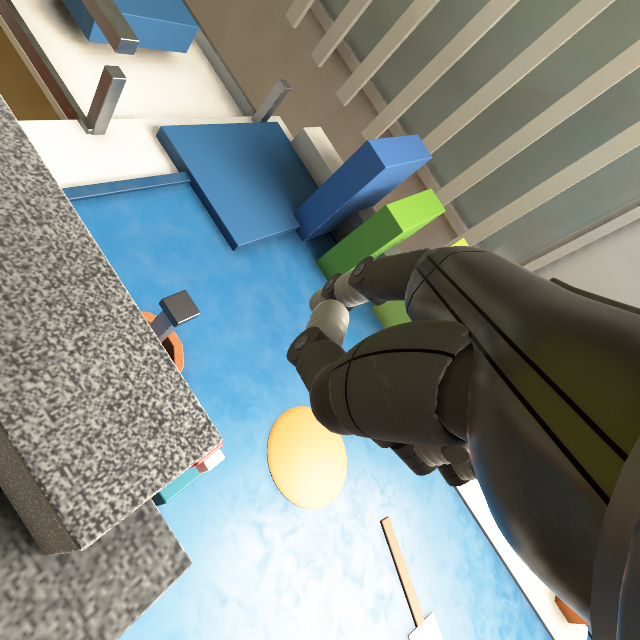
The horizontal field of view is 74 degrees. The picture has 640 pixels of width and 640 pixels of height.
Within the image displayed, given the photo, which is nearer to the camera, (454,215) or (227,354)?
(227,354)

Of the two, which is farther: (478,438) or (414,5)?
(414,5)

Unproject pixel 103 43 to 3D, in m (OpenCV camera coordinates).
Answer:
(-0.423, -0.540, 0.833)

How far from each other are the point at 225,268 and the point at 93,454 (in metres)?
0.589

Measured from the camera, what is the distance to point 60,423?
18.7 cm

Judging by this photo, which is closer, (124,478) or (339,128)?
(124,478)

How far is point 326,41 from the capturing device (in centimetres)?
137.1

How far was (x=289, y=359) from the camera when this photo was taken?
133 mm

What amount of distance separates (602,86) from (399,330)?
50.52 inches

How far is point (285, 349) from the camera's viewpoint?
767 millimetres

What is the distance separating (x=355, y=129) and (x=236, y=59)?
0.623 metres

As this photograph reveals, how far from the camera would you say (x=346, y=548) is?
678 millimetres

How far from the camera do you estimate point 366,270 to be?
14.7 centimetres

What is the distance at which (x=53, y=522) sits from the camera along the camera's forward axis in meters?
0.183

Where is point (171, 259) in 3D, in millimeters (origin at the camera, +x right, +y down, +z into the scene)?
(-241, -98, 693)

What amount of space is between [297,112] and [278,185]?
3.013 ft

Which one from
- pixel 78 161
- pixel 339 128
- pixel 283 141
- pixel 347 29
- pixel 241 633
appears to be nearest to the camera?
pixel 241 633

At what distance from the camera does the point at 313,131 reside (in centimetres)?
99.6

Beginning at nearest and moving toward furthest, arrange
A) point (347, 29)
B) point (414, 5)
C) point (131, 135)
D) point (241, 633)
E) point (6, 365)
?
point (6, 365), point (241, 633), point (131, 135), point (414, 5), point (347, 29)

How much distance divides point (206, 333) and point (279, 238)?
0.293m

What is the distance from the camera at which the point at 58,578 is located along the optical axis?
0.228 m

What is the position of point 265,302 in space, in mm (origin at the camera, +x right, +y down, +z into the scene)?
(-100, -32, 783)

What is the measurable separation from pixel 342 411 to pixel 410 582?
2.533ft
